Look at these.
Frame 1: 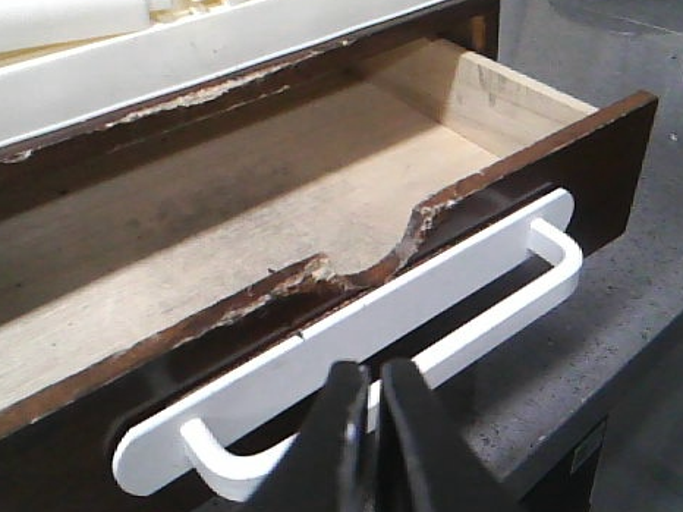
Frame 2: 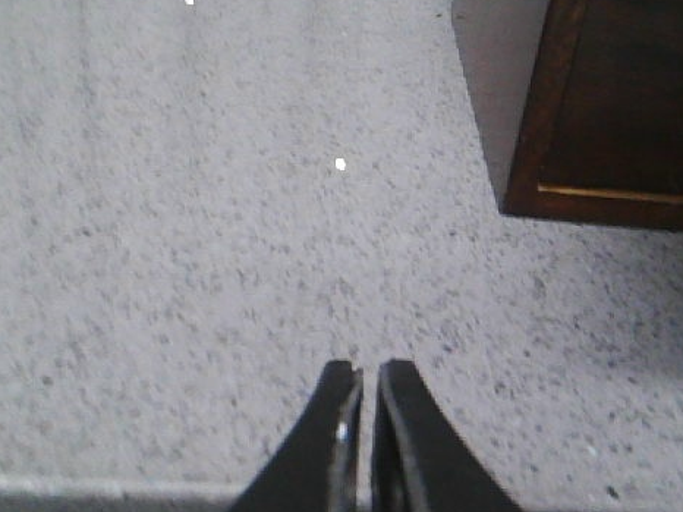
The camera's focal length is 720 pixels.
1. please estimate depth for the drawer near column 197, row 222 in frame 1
around 369mm
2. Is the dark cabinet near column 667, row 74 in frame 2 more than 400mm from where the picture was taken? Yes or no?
no
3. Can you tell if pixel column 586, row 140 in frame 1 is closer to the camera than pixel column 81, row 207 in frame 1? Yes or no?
yes
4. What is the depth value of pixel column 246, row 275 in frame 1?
around 338mm
